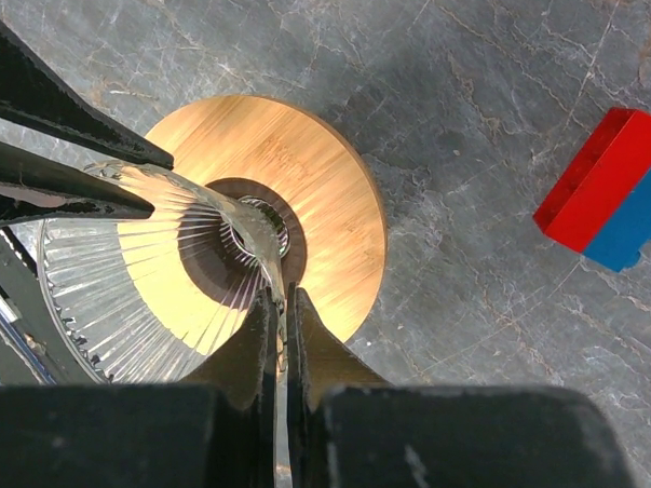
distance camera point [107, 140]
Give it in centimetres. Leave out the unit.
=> 11.0
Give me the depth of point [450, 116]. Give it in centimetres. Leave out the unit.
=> 25.0
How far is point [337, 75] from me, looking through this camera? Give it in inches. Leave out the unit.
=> 10.1
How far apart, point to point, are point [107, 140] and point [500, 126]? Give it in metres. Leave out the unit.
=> 0.200
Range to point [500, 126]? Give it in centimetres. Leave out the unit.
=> 24.6
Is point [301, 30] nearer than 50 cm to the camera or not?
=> Yes.
